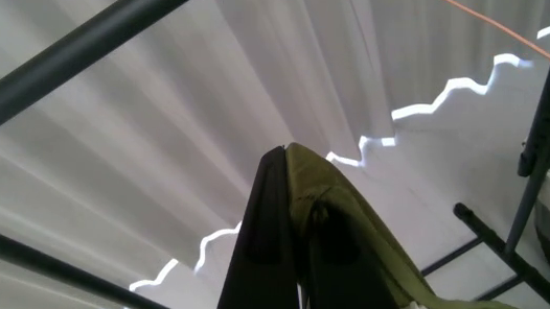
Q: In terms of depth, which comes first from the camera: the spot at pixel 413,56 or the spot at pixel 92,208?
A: the spot at pixel 92,208
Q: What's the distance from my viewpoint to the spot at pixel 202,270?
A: roughly 140.0 centimetres
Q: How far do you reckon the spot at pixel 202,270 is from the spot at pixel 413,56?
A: roughly 118.7 centimetres
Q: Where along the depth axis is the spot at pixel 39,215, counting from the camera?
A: roughly 102.7 centimetres
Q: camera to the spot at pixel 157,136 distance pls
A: roughly 103.1 centimetres
